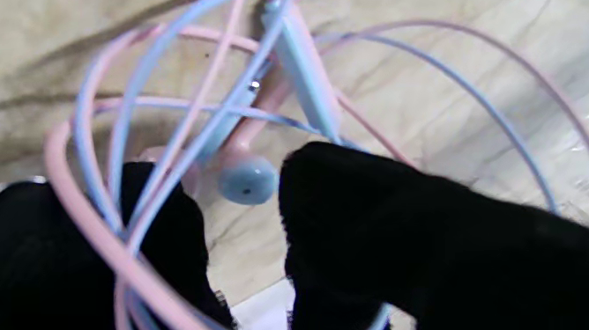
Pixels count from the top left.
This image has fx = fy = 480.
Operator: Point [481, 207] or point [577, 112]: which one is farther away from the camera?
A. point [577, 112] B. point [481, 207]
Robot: A
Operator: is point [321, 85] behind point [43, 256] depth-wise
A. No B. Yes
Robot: B
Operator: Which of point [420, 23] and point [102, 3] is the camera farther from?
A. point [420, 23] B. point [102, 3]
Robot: A
